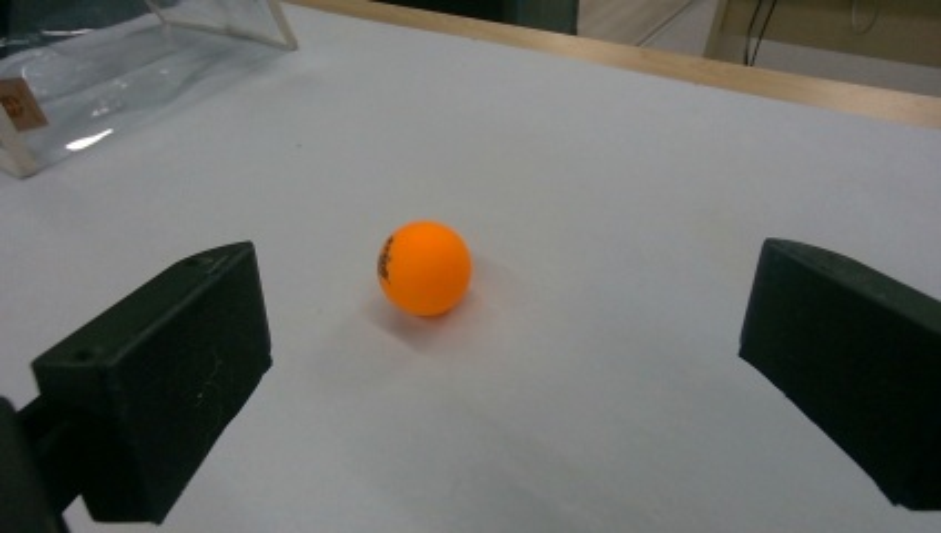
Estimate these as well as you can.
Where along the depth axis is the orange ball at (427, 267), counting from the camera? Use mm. around 194 millimeters
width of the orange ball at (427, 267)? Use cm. around 3.8 centimeters
